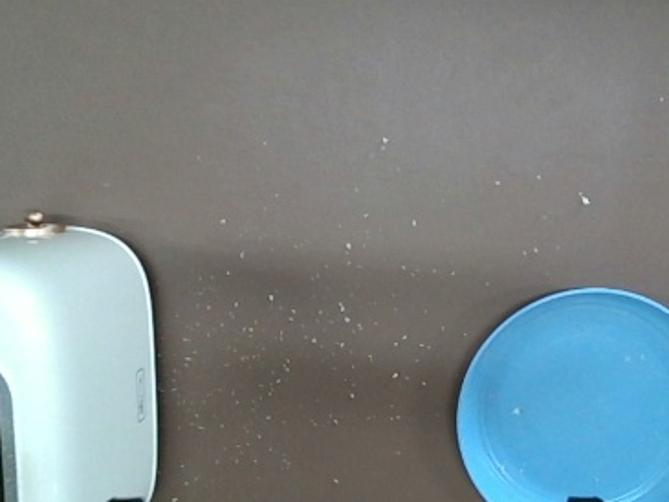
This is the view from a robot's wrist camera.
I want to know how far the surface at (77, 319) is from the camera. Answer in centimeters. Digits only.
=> 42.7
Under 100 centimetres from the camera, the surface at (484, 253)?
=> Yes.
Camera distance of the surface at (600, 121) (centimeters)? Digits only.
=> 50.5
